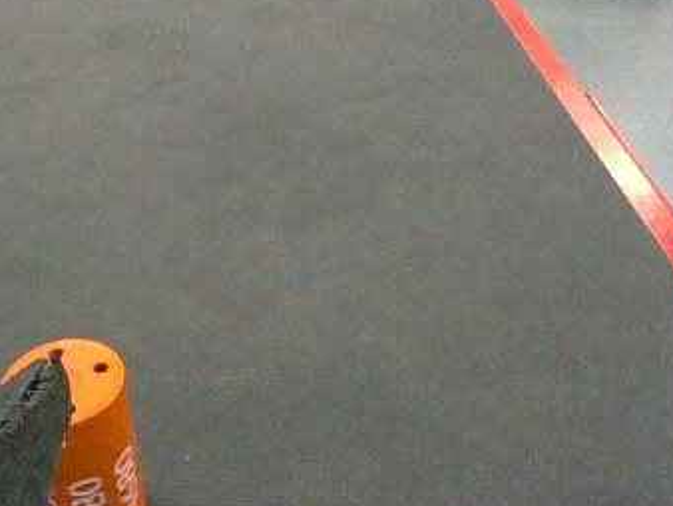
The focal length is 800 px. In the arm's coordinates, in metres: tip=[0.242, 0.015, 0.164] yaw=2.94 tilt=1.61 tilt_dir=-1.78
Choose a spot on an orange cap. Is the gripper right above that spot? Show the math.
Orange cap: pixel (92, 457)
Spot straight below the gripper: below the image
Error right in the image ≈ -0.084 m
Error up in the image ≈ 0.128 m
Image right, in the arm's axes = (cos(yaw), sin(yaw)) = (cos(2.94), sin(2.94)) = (-0.980, 0.200)
Image up, in the arm's axes = (-sin(yaw), cos(yaw)) = (-0.200, -0.980)
Move = error right × image right + error up × image up = -0.084 × (-0.980, 0.200) + 0.128 × (-0.200, -0.980) = (0.057, -0.142) m
New position = tip + move = (0.242, 0.015) + (0.057, -0.142) = (0.299, -0.127) m
Distance to move = √(0.057² + (-0.142)²) = 0.153 m
Lined up (within 0.02 m)? 0.153 ≥ 0.02, so no
